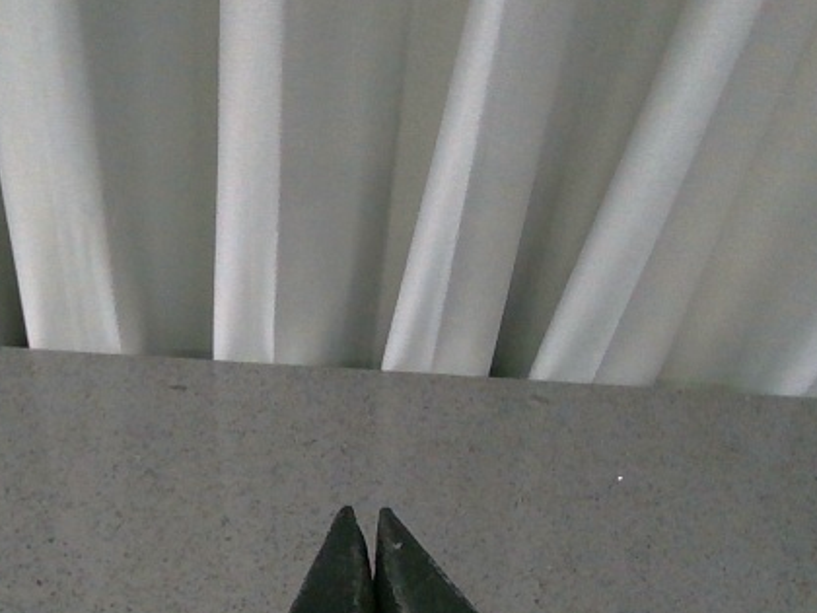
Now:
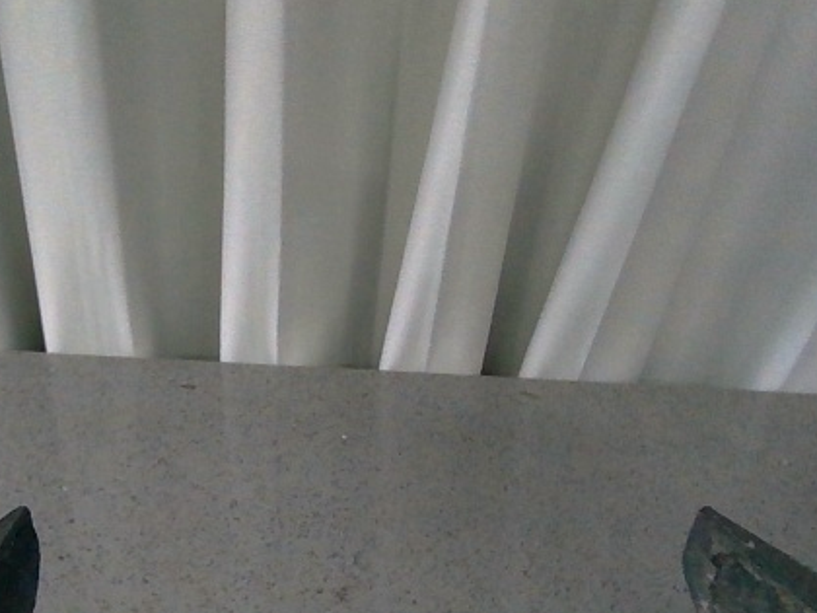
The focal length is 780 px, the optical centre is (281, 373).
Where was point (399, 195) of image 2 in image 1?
[406, 186]
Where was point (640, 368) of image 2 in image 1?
[658, 371]
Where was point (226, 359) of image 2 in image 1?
[219, 356]
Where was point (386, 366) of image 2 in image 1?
[389, 366]
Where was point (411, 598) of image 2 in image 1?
out of view
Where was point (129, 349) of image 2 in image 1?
[116, 345]
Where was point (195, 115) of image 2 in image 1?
[186, 98]
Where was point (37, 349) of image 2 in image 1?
[19, 344]
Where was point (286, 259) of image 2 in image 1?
[284, 254]
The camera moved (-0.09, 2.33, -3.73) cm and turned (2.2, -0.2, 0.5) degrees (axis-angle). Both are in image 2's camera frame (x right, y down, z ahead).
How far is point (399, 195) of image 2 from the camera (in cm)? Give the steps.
In image 1: (406, 186)
Lens distortion: small
With the camera's turn undone = (406, 186) rotated by (-2.2, 0.2, -0.5) degrees = (406, 216)
Disparity in y = 216 - 195 = 21 px
Pixels from centre = 216 - 373 = -157 px
Depth = (focal length * move down - pixels from centre * move ahead) / disparity = (780 * 2.33 - (-157) * (-3.73)) / 21 = (1817.4 - 585.61) / 21 = 1231.79 / 21 = 58.7 cm
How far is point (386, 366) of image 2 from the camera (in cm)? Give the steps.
In image 1: (389, 366)
Lens distortion: small
With the camera's turn undone = (389, 366) rotated by (-2.2, 0.2, -0.5) degrees = (392, 395)
Disparity in y = 395 - 366 = 29 px
Pixels from centre = 395 - 373 = 22 px
Depth = (focal length * move down - pixels from centre * move ahead) / disparity = (780 * 2.33 - 22 * (-3.73)) / 29 = (1817.4 - (-82.06)) / 29 = 1899.46 / 29 = 65.5 cm
